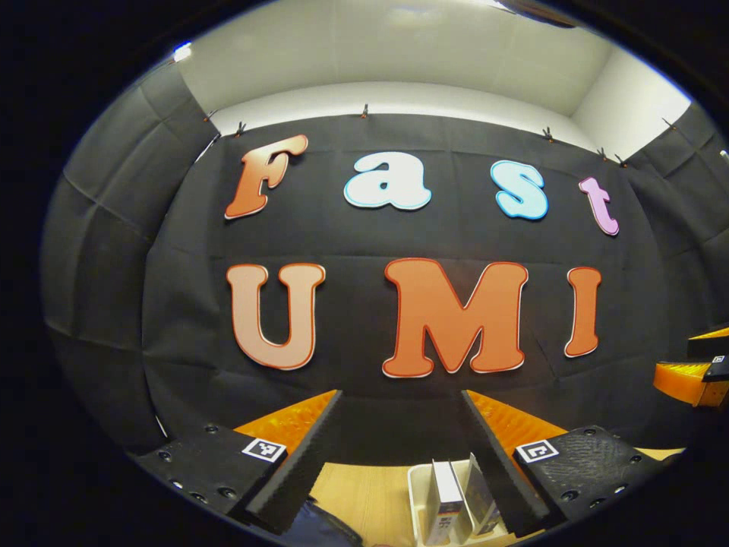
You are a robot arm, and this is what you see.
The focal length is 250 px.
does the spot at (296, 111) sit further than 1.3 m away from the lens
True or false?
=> false
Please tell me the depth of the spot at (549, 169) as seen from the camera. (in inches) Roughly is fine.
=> 23 in.
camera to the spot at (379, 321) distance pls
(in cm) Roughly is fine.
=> Its depth is about 55 cm.
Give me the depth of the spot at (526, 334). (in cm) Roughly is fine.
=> Looks like 49 cm.
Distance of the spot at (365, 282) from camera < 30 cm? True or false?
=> false
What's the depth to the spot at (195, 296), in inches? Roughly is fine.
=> It's about 24 in away.
